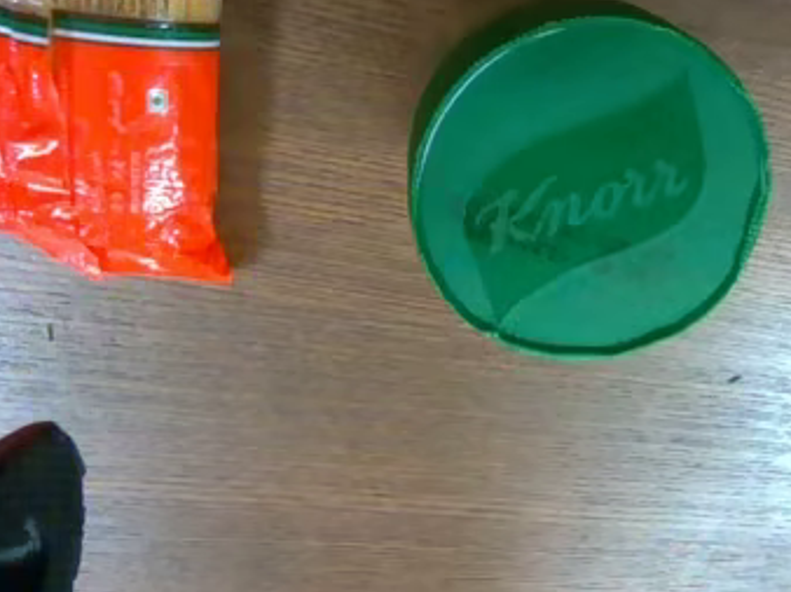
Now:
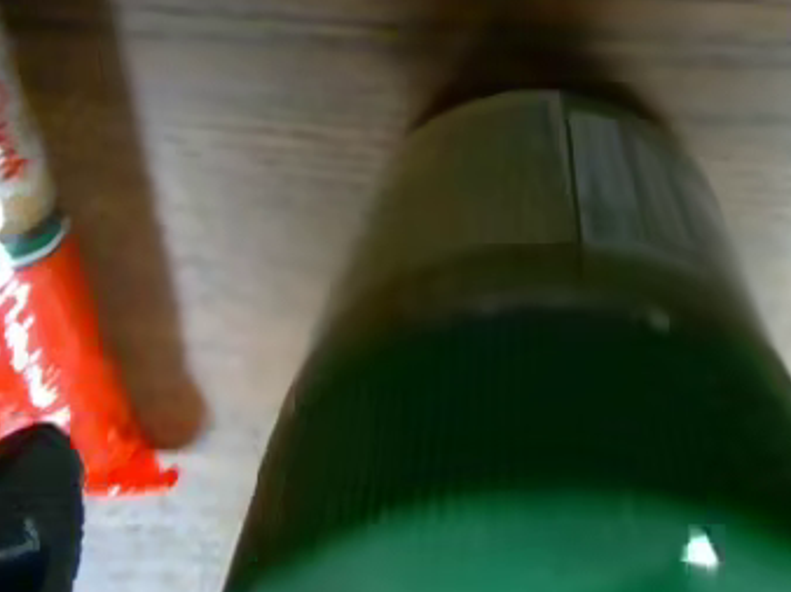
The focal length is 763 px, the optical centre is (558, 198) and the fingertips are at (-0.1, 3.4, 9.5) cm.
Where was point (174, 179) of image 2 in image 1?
[293, 23]
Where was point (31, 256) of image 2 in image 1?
[204, 43]
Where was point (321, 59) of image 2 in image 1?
out of view
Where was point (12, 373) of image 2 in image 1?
[170, 131]
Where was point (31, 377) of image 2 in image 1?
[179, 139]
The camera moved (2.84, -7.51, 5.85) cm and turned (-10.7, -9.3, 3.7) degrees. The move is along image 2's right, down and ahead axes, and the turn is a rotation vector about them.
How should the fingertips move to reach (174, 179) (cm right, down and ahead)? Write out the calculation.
Same point in image 1: (293, 23)
Lens distortion: small
Corrected for the turn = (293, 23) rotated by (10.7, 9.3, -3.7) degrees = (399, -110)
Shift in y = -110 − 179 = -289 px
Pixels from centre = -110 − 198 = -308 px
Depth = (focal length × move down − pixels from centre × move ahead) / shift = (763 × (-7.51) − (-308) × 5.85) / (-289) = (-5730.13 − (-1801.8)) / (-289) = -3928.33 / (-289) = 13.6 cm
Right of the camera = (x − centre x) × depth / focal length = (174 − 558) × 13.6 / 763 = -6.8 cm
Down from the camera = (y − centre y) × depth / focal length = (179 − 198) × 13.6 / 763 = -0.3 cm
From the fingertips = (right, down, depth) − fingertips = (-6.8, -0.3, 13.6) − (-0.1, 3.4, 9.5) = (-6.7, -3.7, 4.1) cm
If I closed now, would that point be between the fingertips? no
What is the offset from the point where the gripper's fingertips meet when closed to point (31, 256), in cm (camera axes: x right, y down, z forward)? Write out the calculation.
Same point in image 1: (204, 43)
Lens distortion: small
Corrected for the turn = (204, 43) rotated by (10.7, 9.3, -3.7) degrees = (318, -79)
Shift in y = -79 − 256 = -335 px
Pixels from centre = -79 − 198 = -277 px
Depth = (focal length × move down − pixels from centre × move ahead) / shift = (763 × (-7.51) − (-277) × 5.85) / (-335) = (-5730.13 − (-1620.45)) / (-335) = -4109.68 / (-335) = 12.3 cm
Right of the camera = (x − centre x) × depth / focal length = (31 − 558) × 12.3 / 763 = -8.5 cm
Down from the camera = (y − centre y) × depth / focal length = (256 − 198) × 12.3 / 763 = 0.9 cm
From the fingertips = (right, down, depth) − fingertips = (-8.5, 0.9, 12.3) − (-0.1, 3.4, 9.5) = (-8.4, -2.5, 2.8) cm
If I closed now, would that point be between the fingertips? no
